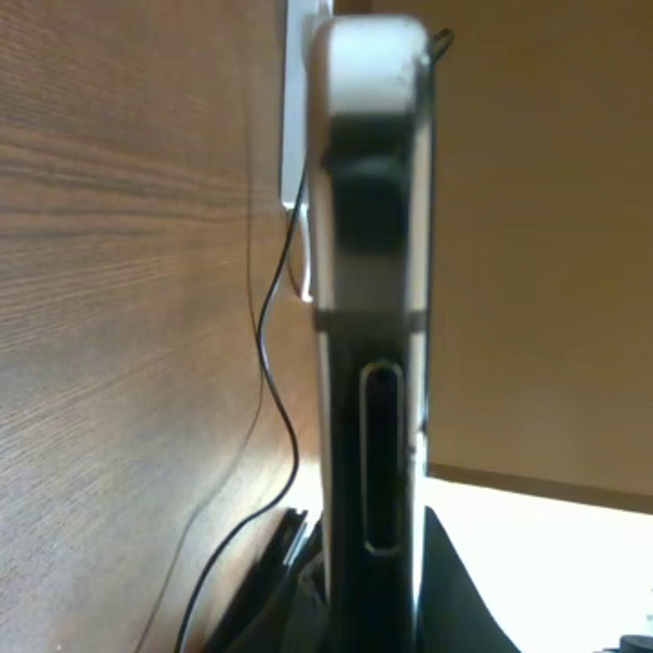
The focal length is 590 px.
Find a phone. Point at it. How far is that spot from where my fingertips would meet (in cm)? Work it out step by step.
Where the fingertips would meet: at (385, 536), depth ≈ 9.5 cm
Phone: at (372, 87), depth ≈ 5.3 cm
Forward = object depth - fingertip depth = 5.3 - 9.5 = -4.2 cm
Right of the fingertips ≈ -0.1 cm
Down from the fingertips ≈ -5.6 cm
Total distance = sqrt(forward^2 + right^2 + down^2) = sqrt((-4.2)^2 + (-0.1)^2 + (-5.6)^2) = 7.0 cm
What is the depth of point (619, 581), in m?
3.018
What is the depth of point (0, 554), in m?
0.209
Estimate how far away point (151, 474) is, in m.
0.315
